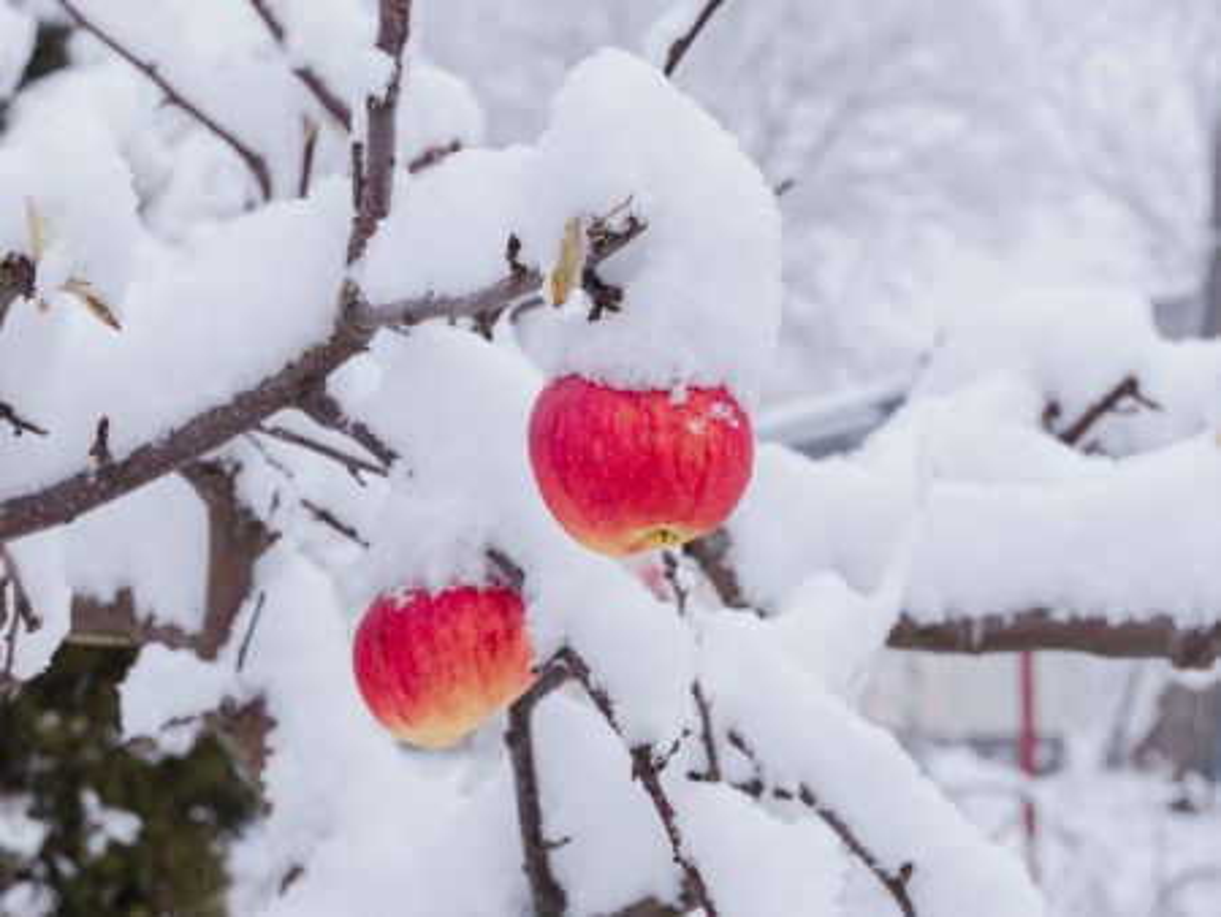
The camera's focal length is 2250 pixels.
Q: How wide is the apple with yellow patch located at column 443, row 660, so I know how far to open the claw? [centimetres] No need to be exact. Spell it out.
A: six centimetres
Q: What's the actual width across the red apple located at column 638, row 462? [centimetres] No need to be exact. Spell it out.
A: seven centimetres
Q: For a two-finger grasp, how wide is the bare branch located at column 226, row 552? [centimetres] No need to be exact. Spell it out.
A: three centimetres
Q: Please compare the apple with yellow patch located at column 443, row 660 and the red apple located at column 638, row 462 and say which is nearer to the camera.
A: the red apple
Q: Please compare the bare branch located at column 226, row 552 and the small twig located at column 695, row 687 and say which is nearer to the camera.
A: the small twig
